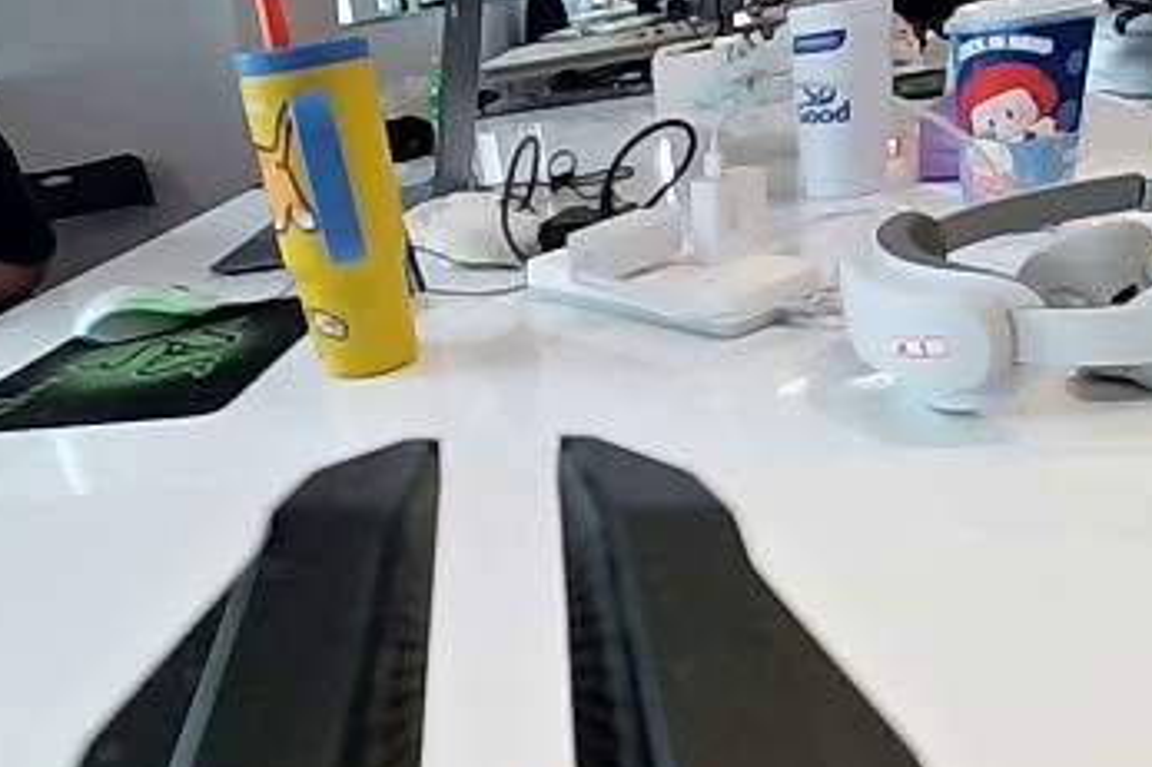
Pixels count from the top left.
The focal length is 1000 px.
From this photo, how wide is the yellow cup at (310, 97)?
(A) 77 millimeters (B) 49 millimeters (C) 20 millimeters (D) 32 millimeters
A
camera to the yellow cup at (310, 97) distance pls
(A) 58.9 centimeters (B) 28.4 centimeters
A
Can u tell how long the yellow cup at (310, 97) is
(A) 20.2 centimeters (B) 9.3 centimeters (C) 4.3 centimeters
A
